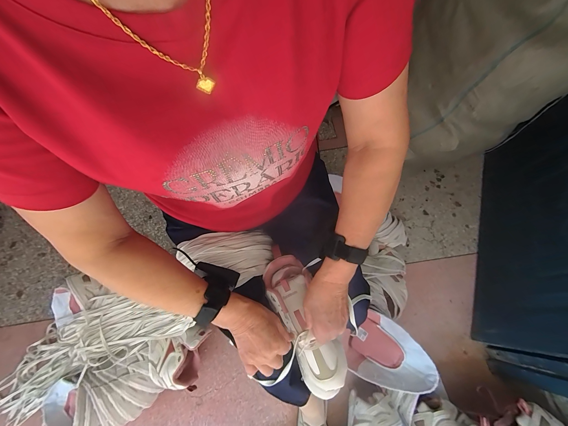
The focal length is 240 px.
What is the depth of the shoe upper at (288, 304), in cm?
44.0
